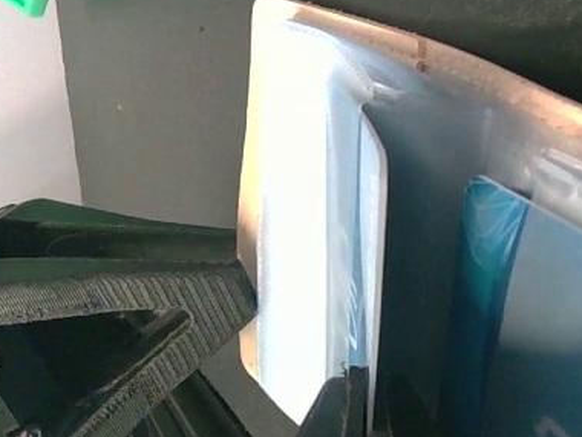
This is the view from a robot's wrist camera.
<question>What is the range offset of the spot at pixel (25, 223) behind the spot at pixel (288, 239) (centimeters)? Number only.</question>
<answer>4.1</answer>
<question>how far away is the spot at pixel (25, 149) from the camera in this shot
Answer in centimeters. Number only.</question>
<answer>61.3</answer>
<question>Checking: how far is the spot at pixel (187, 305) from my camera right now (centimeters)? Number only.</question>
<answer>14.4</answer>
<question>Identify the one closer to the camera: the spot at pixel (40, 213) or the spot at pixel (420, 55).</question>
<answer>spot at pixel (420, 55)</answer>
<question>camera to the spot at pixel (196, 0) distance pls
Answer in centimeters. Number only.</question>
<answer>19.4</answer>
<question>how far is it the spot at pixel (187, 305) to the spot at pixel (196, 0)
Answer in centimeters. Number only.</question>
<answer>10.3</answer>
